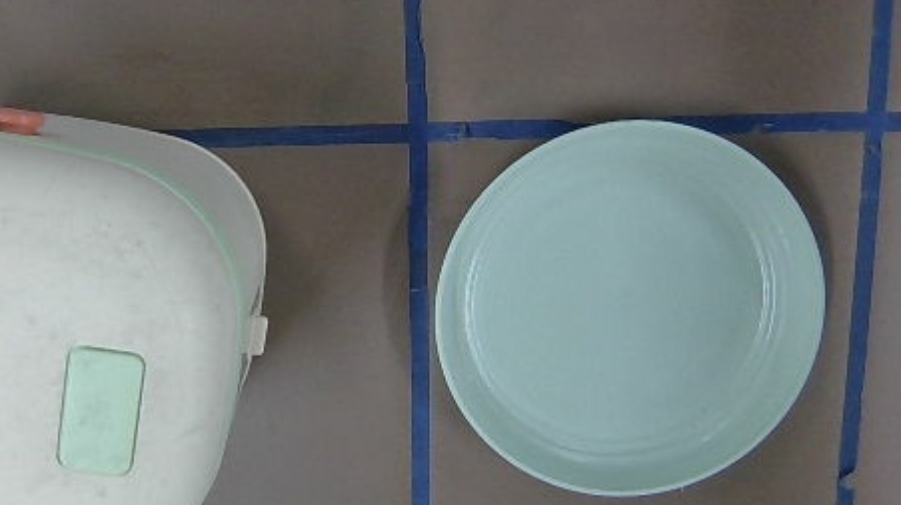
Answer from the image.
How wide must the gripper open to fit around the green plate?
20.2 centimeters
